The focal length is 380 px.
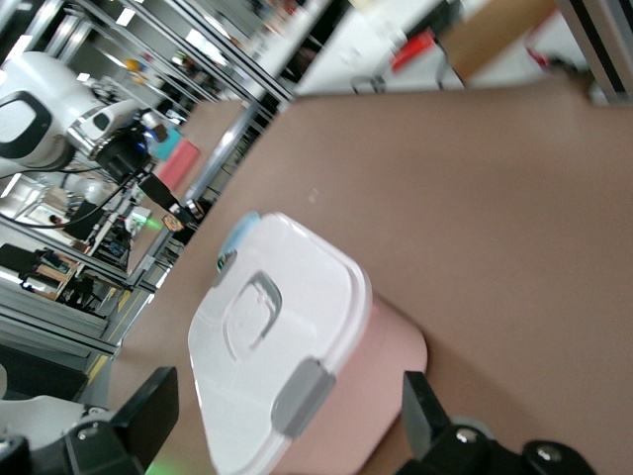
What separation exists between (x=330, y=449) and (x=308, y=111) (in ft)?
3.328

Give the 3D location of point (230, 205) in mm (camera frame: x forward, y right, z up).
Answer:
(1289, -296, 113)

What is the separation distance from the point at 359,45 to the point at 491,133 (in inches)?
29.17

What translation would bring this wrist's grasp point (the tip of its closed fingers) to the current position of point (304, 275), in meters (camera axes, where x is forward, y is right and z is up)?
(0.236, -0.005, 0.022)

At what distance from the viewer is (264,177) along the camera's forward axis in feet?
3.847

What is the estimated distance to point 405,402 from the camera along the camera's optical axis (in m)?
0.143

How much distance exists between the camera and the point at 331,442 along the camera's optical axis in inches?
14.17

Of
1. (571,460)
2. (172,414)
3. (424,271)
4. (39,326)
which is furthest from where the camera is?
(39,326)

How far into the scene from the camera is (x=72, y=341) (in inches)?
52.89

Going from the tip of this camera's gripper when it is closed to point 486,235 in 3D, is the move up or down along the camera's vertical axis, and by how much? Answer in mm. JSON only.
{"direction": "up", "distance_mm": 65}

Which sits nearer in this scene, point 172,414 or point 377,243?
point 172,414

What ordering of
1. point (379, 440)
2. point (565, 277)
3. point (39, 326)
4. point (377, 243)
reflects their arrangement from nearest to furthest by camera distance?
point (565, 277)
point (379, 440)
point (377, 243)
point (39, 326)

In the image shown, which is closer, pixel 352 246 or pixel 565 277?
pixel 565 277

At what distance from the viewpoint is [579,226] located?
37.7cm

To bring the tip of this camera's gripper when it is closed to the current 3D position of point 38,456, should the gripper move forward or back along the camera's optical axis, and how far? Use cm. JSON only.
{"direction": "back", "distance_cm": 6.0}

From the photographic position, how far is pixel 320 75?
49.60 inches

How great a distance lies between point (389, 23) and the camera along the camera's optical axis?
1.041 m

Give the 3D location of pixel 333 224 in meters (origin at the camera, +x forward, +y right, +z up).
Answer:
(0.728, 0.028, 0.028)

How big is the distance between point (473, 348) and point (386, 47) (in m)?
0.832

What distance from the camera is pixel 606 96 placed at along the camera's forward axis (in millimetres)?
422

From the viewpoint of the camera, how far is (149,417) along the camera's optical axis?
12.4 cm

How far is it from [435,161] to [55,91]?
627 mm

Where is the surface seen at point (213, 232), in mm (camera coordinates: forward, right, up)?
(1296, -358, 24)

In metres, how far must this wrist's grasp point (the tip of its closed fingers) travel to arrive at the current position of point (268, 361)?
0.220

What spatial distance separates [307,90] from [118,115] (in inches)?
29.71

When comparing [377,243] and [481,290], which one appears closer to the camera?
[481,290]

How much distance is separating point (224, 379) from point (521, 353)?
30.4cm
